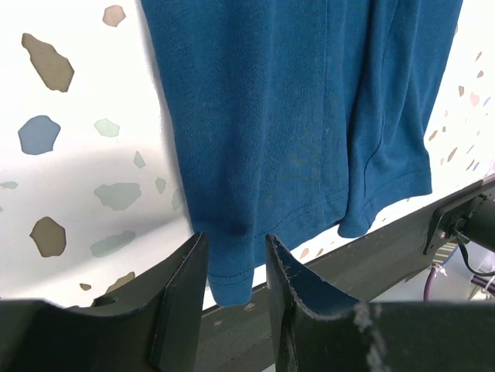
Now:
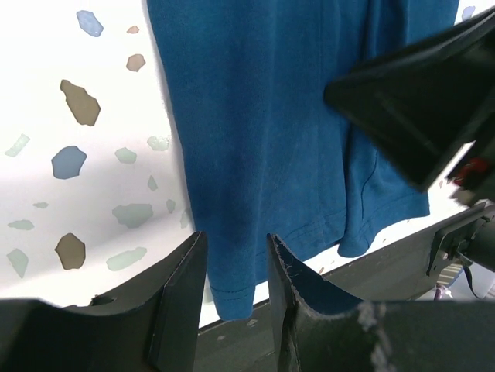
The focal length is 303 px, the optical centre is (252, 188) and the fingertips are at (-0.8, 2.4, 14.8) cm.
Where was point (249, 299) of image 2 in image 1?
[248, 284]
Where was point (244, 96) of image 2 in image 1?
[241, 58]
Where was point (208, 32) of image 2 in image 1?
out of view
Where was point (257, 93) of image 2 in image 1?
[256, 54]
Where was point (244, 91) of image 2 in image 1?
[241, 53]
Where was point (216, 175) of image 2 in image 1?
[211, 150]
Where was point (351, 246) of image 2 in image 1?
[352, 226]
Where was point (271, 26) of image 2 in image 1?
out of view
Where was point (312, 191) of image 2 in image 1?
[313, 168]
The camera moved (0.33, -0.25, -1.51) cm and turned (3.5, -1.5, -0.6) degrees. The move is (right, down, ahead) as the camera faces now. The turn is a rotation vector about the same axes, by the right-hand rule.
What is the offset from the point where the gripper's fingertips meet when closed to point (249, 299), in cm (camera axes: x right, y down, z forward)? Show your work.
Match in image 1: (248, 284)
Lens distortion: small
Without the rotation = (248, 284) rotated by (-3.5, 1.5, 0.6) degrees = (255, 305)
Shift in x = 255 - 249 = 6 px, too small to triangulate
Depth by eye ≈ 19.3 cm
Right of the camera = (x - centre x) × depth / focal length = (249 - 252) × 19.3 / 303 = -0.2 cm
Down from the camera = (y - centre y) × depth / focal length = (299 - 188) × 19.3 / 303 = 7.1 cm
From the fingertips = (right, down, depth) - fingertips = (-0.2, 7.1, 19.3) - (-0.8, 2.4, 14.8) = (0.6, 4.7, 4.5) cm
Is that point where the fingertips would close? no
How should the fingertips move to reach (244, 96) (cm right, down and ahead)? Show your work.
Match in image 1: (241, 58)
Lens distortion: small
Without the rotation = (241, 58) rotated by (-3.5, 1.5, 0.6) degrees = (250, 79)
Shift in y = 79 - 96 = -17 px
Pixels from centre = 79 - 188 = -109 px
Depth = (focal length × move down - pixels from centre × move ahead) / shift = (303 × (-0.25) - (-109) × (-1.51)) / (-17) = (-75.75 - 164.59) / (-17) = -240.34 / (-17) = 14.1 cm
Right of the camera = (x - centre x) × depth / focal length = (244 - 252) × 14.1 / 303 = -0.4 cm
Down from the camera = (y - centre y) × depth / focal length = (96 - 188) × 14.1 / 303 = -4.3 cm
From the fingertips = (right, down, depth) - fingertips = (-0.4, -4.3, 14.1) - (-0.8, 2.4, 14.8) = (0.4, -6.7, -0.7) cm
Is that point where the fingertips would close? no
